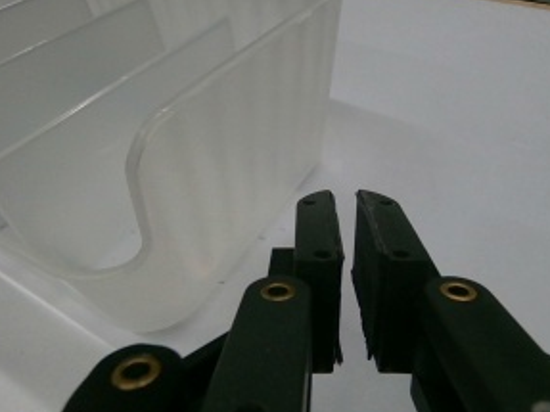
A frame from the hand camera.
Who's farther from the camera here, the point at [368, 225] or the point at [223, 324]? point at [223, 324]
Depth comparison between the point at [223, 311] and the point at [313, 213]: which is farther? point at [223, 311]
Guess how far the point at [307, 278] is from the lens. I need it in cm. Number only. 7.7
